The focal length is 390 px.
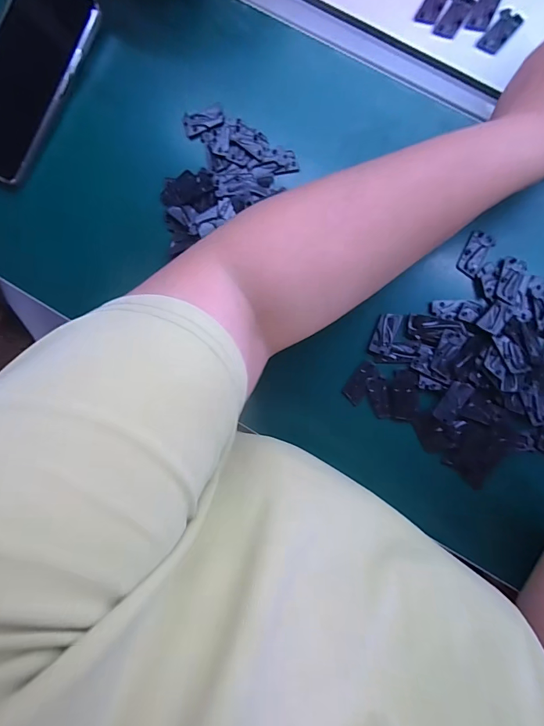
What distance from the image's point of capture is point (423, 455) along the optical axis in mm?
313

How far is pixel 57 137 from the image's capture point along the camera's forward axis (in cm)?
33.0

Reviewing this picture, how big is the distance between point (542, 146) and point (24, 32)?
41.0cm

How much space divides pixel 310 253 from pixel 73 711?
19.0 cm

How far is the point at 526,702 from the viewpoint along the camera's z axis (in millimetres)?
193

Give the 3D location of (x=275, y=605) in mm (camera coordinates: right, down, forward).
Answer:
(1, 95, 155)

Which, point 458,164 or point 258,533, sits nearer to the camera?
point 258,533

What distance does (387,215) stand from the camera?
0.209m

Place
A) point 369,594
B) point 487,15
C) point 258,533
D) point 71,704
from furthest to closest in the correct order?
point 487,15, point 369,594, point 258,533, point 71,704

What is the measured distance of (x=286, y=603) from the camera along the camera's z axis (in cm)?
16.1

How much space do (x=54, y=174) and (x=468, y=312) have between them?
1.201ft

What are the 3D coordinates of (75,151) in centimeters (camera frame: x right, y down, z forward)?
(-17.2, -18.5, 33.6)

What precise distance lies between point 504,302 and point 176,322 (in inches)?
10.07

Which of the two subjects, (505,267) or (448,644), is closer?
(448,644)

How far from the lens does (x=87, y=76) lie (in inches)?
13.02

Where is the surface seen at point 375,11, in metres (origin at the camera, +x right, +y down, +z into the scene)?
(0.080, -0.274, 0.301)

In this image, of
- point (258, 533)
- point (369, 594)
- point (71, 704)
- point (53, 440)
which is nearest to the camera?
point (71, 704)

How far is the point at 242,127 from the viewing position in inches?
12.35

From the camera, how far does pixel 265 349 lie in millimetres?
239

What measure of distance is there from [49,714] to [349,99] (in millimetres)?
384

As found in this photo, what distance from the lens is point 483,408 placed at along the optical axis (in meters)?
0.301

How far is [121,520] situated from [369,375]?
9.17 inches
